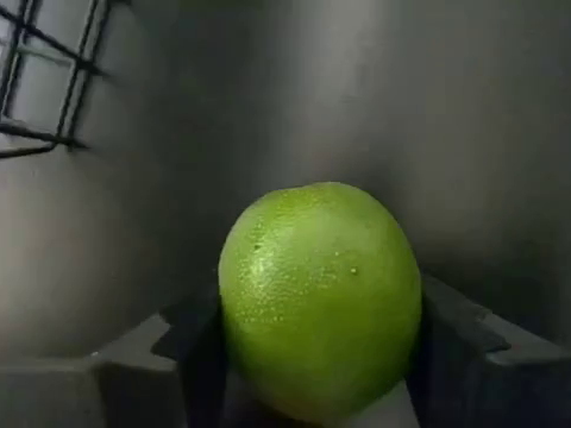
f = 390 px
Operator: The green lime located at (318, 291) vs the surface at (391, 406): is the first one farther from the camera?
Robot: No
Operator: whats closer to the camera the surface at (443, 275) or the surface at (242, 268)
Robot: The surface at (242, 268)
Operator: How far from the camera would you say the surface at (130, 282) is?
Robot: About 126 mm
Operator: Estimate the distance from the camera to the surface at (449, 221).
Robot: About 111 mm
Operator: Find the real distance, not the image one, between the surface at (449, 221) and the surface at (242, 268).
Robot: About 64 mm
Operator: Please give distance of the green lime located at (318, 291) from the surface at (237, 105).
Robot: About 70 mm
Operator: How far into the scene is the surface at (94, 319), counting from the camera?
Robot: About 128 mm
